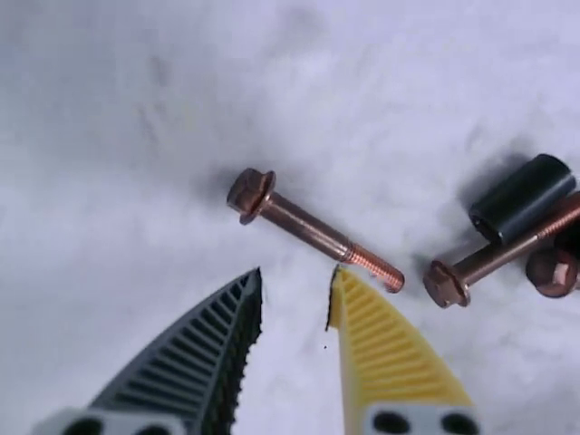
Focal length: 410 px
> The copper bolt at pixel (x=308, y=231): how much farther than the point at (x=176, y=391)? Measure in millimeters.
65 mm.
> The point at (x=281, y=257): how much farther than the point at (x=110, y=88)? Measure in millimeters.
22 mm.
> Could you estimate how far the point at (x=150, y=150) is from the camera? Measure in millimeters.
140 mm.
